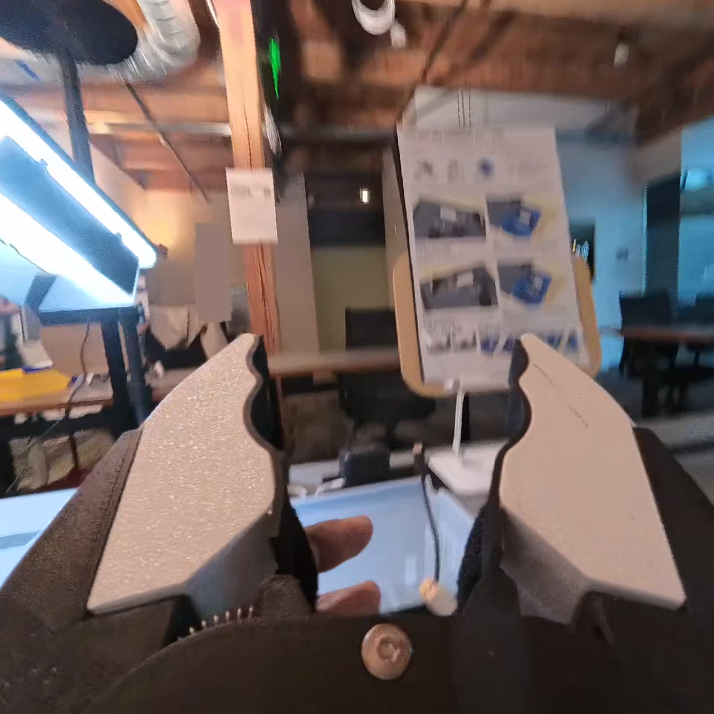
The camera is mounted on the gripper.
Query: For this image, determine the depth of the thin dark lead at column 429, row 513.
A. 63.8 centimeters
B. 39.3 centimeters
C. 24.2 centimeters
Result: B
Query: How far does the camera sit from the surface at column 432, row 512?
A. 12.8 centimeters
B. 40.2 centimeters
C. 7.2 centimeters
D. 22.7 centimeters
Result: B
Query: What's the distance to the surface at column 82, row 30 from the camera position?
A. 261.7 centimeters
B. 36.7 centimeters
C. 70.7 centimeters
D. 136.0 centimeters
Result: D
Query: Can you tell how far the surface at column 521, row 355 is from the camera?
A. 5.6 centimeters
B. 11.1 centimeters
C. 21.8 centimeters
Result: B
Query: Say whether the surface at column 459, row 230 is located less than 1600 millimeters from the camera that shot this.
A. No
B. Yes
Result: B
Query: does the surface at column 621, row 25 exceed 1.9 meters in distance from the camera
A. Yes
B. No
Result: A
